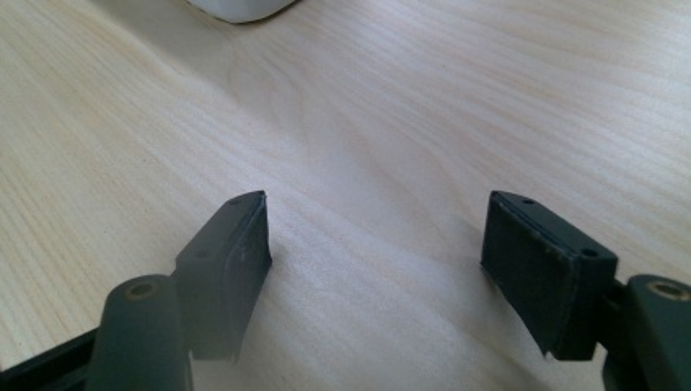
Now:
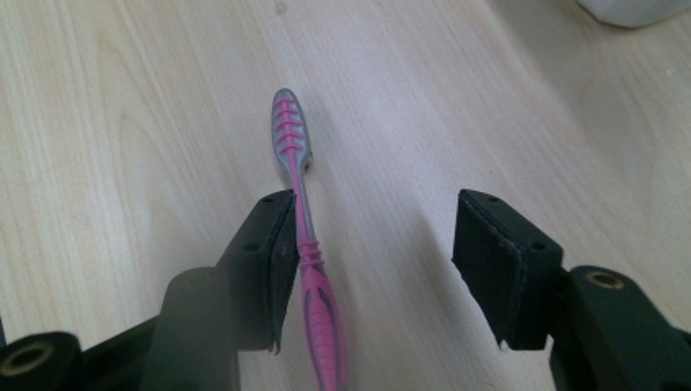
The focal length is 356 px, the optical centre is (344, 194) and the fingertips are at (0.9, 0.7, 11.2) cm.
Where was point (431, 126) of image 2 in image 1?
[77, 140]
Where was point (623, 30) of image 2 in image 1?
[255, 24]
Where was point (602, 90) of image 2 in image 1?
[247, 67]
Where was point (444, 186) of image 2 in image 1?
[91, 189]
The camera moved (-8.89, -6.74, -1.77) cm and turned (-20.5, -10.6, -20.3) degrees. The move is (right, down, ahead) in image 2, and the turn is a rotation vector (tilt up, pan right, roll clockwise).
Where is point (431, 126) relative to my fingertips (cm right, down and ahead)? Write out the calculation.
In image 1: (77, 140)
Lens distortion: small
Without the rotation = (77, 140) rotated by (20.5, 10.6, 20.3) degrees = (191, -75)
Parallax in x = 191 − 431 = -240 px
Pixels from centre = 191 − 344 = -153 px
Depth = (focal length × move right − pixels from centre × move ahead) ÷ parallax = (356 × (-8.89) − (-153) × (-1.77)) ÷ (-240) = (-3164.84 − 270.81) ÷ (-240) = -3435.65 ÷ (-240) = 14.3 cm
Right of the camera = (x − centre x) × depth ÷ focal length = (431 − 344) × 14.3 ÷ 356 = 3.5 cm
Down from the camera = (y − centre y) × depth ÷ focal length = (126 − 194) × 14.3 ÷ 356 = -2.7 cm
From the fingertips = (right, down, depth) − fingertips = (3.5, -2.7, 14.3) − (0.9, 0.7, 11.2) = (2.6, -3.4, 3.1) cm
Between the fingers? no
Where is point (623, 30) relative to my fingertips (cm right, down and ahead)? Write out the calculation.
In image 1: (255, 24)
Lens distortion: small
Without the rotation = (255, 24) rotated by (20.5, 10.6, 20.3) degrees = (415, -184)
Parallax in y = -184 − 30 = -214 px
Pixels from centre = -184 − 194 = -378 px
Depth = (focal length × move down − pixels from centre × move ahead) ÷ parallax = (356 × (-6.74) − (-378) × (-1.77)) ÷ (-214) = (-2399.44 − 669.06) ÷ (-214) = -3068.5 ÷ (-214) = 14.3 cm
Right of the camera = (x − centre x) × depth ÷ focal length = (623 − 344) × 14.3 ÷ 356 = 11.2 cm
Down from the camera = (y − centre y) × depth ÷ focal length = (30 − 194) × 14.3 ÷ 356 = -6.6 cm
From the fingertips = (right, down, depth) − fingertips = (11.2, -6.6, 14.3) − (0.9, 0.7, 11.2) = (10.3, -7.3, 3.1) cm
Between the fingers? no
